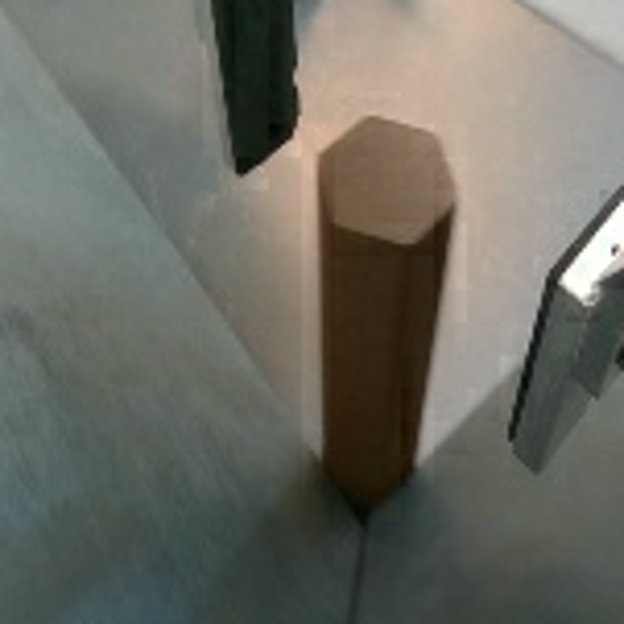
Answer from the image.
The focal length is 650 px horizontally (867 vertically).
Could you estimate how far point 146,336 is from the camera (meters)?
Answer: Around 0.203 meters.
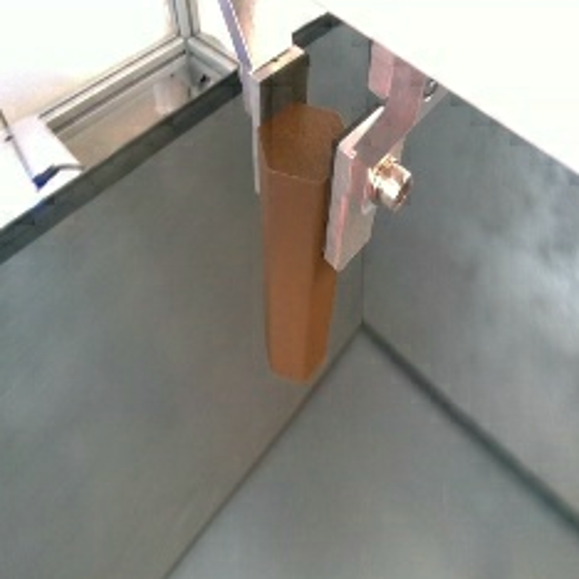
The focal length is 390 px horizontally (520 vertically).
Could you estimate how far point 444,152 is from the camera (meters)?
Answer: Around 0.374 meters.
